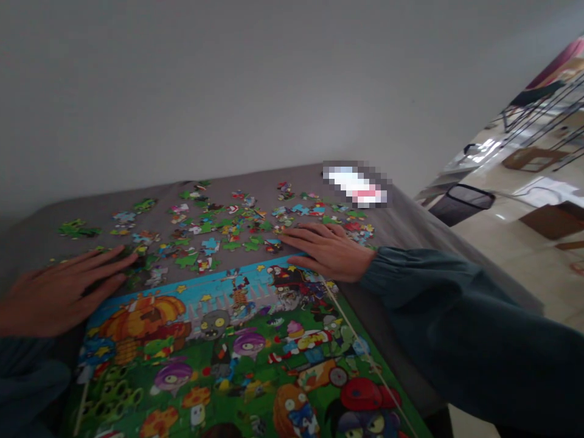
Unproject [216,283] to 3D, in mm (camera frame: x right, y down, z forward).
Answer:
(-103, 118, 265)

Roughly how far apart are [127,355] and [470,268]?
15.18 inches

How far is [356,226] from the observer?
357 millimetres

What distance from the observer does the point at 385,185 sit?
426 mm

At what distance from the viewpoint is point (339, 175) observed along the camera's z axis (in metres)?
0.450

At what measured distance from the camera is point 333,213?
374 mm

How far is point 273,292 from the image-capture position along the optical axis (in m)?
0.262

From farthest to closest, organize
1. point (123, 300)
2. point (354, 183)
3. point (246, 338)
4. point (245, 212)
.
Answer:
point (354, 183), point (245, 212), point (123, 300), point (246, 338)

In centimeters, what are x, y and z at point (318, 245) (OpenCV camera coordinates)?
(3.8, 4.9, 27.4)

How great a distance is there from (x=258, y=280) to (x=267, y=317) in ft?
0.193

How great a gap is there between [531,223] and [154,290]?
2053mm

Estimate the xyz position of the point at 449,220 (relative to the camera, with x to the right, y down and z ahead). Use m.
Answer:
(0.955, 0.009, 1.199)

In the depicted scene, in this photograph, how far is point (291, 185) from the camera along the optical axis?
0.425m

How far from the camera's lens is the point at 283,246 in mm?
319

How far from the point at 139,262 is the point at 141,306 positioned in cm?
8.5

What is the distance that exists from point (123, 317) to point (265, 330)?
171 mm

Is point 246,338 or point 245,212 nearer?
point 246,338

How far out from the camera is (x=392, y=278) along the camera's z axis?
0.221 meters

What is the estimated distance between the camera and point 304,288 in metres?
0.268

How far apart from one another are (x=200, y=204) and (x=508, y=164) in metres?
2.770

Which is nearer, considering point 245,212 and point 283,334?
point 283,334

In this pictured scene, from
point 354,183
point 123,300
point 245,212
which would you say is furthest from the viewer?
point 354,183
